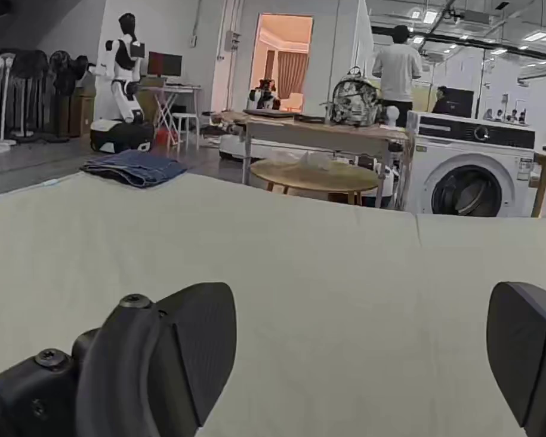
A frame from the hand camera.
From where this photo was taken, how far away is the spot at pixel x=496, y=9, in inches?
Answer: 250.8
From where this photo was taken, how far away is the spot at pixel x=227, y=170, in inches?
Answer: 145.4
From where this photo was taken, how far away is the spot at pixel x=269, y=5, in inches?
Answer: 231.9
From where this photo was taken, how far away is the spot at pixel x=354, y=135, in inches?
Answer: 60.5
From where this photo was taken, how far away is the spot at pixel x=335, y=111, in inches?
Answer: 67.4
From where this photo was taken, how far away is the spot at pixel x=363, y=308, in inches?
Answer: 20.8
